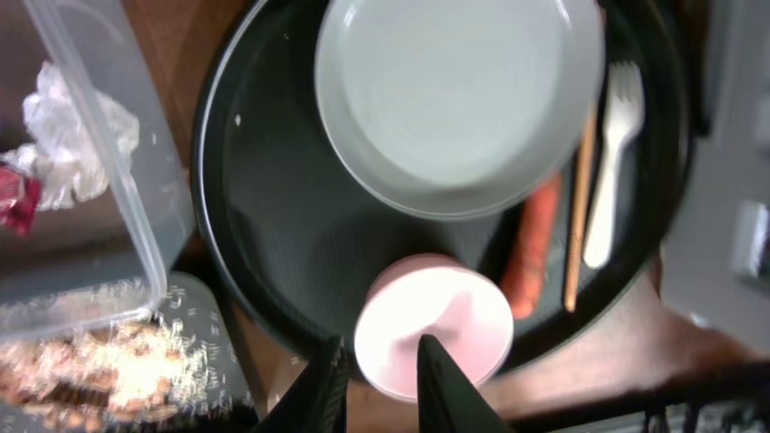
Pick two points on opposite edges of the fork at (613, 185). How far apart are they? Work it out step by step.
Actual size ≈ 16.0 cm
Edge pixels: (602, 265), (631, 63)
Apparent size = √((631 − 602)² + (265 − 63)²) = 204 px
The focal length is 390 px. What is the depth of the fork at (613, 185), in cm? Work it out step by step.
Depth = focal length × actual size ÷ apparent size = 390 × 16.0 ÷ 204 = 30.6 cm
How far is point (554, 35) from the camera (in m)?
0.260
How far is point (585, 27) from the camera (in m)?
0.250
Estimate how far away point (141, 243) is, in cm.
18.7
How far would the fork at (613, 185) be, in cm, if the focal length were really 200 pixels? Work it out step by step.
Depth = focal length × actual size ÷ apparent size = 200 × 16.0 ÷ 204 = 15.7 cm
